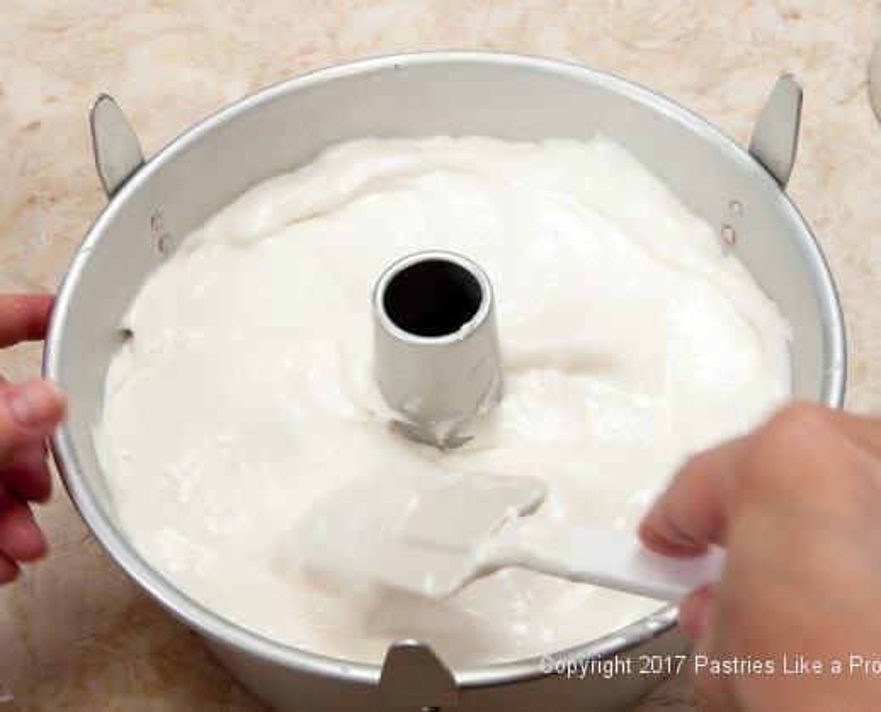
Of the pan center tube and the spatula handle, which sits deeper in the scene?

The pan center tube sits farther back.

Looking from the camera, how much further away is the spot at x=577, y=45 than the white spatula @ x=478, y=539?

30.0 cm more distance.

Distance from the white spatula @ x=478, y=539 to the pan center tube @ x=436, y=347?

8.9 cm

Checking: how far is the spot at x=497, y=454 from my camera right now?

Depth: 58.3 cm.

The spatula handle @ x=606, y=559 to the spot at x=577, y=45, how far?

~39.1 cm

